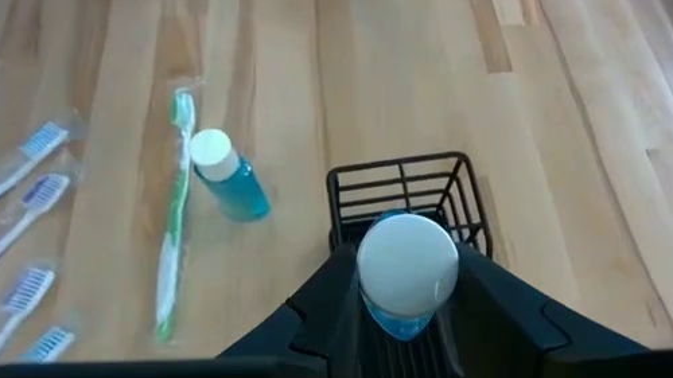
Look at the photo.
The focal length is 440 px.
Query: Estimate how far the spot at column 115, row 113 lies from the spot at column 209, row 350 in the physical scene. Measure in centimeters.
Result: 20.3 centimetres or so.
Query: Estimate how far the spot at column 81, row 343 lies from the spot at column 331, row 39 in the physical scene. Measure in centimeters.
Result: 29.4 centimetres or so.
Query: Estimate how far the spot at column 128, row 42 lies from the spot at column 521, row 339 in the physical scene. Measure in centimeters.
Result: 41.5 centimetres or so.
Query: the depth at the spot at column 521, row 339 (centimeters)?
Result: Somewhere near 6.4 centimetres.
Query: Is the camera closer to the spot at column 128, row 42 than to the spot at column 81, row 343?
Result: nope
